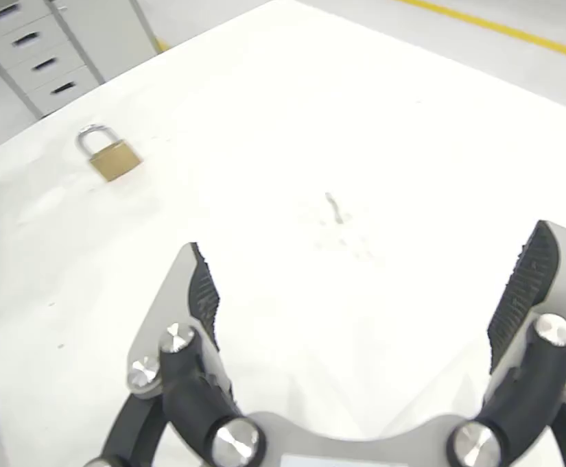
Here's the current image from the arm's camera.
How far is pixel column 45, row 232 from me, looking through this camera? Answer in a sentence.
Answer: The depth is 0.414 m.
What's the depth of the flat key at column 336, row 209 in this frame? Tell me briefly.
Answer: Around 0.307 m.
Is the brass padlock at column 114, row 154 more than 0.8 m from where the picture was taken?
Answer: No
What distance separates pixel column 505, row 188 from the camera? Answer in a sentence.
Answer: That's 0.270 m.
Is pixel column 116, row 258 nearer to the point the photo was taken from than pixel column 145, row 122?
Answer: Yes
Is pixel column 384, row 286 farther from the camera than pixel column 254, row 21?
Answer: No
